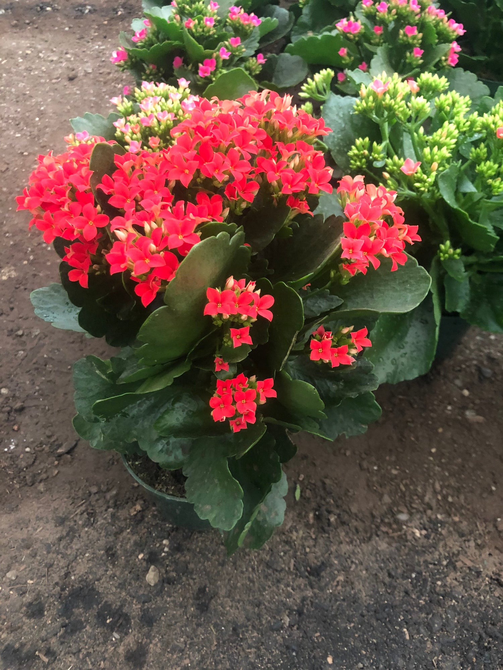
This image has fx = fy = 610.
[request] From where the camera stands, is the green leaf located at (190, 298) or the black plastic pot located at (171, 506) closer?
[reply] green leaf
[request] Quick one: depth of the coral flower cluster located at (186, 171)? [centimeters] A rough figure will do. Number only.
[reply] 28
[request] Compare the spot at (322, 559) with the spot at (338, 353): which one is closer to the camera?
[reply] spot at (338, 353)
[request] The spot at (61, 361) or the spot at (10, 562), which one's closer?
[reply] spot at (10, 562)
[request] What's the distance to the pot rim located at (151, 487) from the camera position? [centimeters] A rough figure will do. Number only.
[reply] 41
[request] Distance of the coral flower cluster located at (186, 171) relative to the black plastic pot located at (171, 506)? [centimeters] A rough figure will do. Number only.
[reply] 24
